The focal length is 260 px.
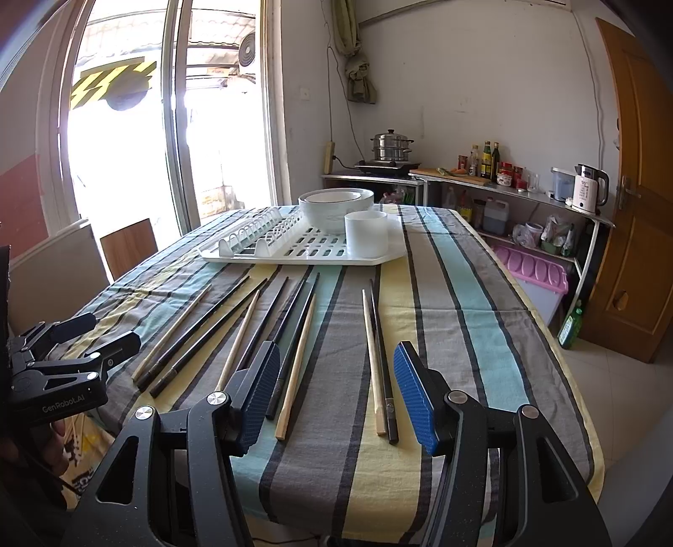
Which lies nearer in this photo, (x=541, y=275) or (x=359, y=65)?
(x=541, y=275)

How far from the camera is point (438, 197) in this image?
1.51 metres

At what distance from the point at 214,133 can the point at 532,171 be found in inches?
112.12

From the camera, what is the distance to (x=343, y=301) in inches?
12.57

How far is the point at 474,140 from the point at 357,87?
96.1 centimetres

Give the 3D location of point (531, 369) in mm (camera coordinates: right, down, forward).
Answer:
(195, 86, 191)

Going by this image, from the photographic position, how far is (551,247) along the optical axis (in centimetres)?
114.0

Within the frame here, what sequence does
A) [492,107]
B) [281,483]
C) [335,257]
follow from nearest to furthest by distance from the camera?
[281,483]
[335,257]
[492,107]

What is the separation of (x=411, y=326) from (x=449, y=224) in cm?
40.9

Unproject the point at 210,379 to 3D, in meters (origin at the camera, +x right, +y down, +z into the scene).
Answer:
(-0.116, 0.091, 0.211)

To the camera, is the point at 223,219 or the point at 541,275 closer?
the point at 223,219

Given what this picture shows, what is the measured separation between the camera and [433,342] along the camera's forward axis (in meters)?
0.25

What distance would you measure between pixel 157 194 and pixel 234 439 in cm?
146.6

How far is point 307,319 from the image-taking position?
0.28m

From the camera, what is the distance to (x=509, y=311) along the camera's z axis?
274 millimetres

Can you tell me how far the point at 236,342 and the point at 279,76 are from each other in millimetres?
1659

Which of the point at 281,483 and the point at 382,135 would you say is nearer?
the point at 281,483

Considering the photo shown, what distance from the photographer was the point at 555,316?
3.541ft

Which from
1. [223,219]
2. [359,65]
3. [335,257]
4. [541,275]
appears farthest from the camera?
[359,65]

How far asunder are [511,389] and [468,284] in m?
0.18

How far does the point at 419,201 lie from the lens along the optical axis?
137.0 centimetres

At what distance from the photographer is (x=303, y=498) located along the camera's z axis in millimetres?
121

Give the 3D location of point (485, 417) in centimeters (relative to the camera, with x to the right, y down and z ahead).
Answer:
(4.7, 4.2, 6.2)
